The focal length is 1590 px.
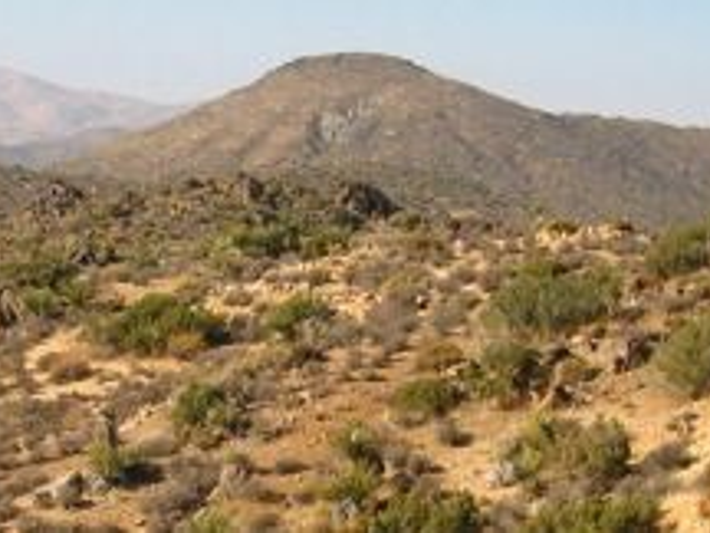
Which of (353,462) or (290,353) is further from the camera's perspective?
(290,353)

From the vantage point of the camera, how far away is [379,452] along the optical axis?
20464 mm

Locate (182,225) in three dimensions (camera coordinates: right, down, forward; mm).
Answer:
(-5306, -1265, 48618)

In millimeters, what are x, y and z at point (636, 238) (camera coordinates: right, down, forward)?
(6015, -603, 35131)

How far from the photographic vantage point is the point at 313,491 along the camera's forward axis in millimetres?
19057

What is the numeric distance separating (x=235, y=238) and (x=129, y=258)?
296cm

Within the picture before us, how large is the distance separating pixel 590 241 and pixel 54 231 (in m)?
22.4

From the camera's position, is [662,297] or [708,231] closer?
[662,297]

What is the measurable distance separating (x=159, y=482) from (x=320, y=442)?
2447mm

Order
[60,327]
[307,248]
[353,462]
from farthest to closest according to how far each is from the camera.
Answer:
[307,248]
[60,327]
[353,462]

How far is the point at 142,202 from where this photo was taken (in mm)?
53692

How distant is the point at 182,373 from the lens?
26.5 metres

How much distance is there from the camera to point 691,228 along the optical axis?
108 feet

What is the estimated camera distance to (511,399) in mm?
22264

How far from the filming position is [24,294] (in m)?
33.7

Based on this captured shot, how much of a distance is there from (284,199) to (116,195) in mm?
6169

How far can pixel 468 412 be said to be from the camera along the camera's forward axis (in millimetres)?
22217

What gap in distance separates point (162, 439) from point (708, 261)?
1283 cm

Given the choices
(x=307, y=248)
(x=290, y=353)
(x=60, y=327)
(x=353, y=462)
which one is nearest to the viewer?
(x=353, y=462)

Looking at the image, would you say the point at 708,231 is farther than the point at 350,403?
Yes

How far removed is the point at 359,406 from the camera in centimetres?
2331

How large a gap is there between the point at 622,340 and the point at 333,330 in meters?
5.85

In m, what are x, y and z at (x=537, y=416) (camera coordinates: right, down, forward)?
(2.35, 1.94, 21.01)
